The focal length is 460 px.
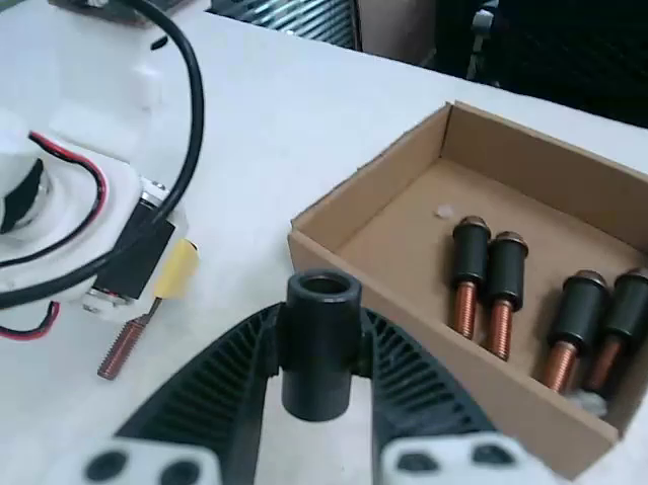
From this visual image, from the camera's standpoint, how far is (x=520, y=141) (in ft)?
0.947

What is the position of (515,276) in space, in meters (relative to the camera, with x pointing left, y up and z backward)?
(-0.100, -0.018, -0.238)

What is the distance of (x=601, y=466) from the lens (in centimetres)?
19.1

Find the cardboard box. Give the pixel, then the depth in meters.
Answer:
[365, 201], 0.282 meters

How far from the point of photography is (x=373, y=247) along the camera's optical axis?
282 millimetres

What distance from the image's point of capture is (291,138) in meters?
0.376

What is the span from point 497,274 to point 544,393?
0.272 ft

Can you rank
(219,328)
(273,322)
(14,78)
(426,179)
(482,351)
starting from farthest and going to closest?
(14,78) > (426,179) > (219,328) > (482,351) > (273,322)

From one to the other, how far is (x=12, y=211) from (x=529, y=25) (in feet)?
2.415

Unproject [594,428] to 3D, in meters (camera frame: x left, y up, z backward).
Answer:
(-0.095, -0.066, -0.159)

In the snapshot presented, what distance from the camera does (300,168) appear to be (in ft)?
1.137

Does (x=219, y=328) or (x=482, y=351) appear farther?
(x=219, y=328)

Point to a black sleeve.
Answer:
(320,343)

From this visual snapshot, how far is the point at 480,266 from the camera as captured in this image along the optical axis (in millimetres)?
245

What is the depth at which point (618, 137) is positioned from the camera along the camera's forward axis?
349 mm

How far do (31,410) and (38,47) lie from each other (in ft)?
1.518

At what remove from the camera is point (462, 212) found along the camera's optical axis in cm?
30.0

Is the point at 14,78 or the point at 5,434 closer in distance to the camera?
the point at 5,434

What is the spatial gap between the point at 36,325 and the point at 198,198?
126 mm
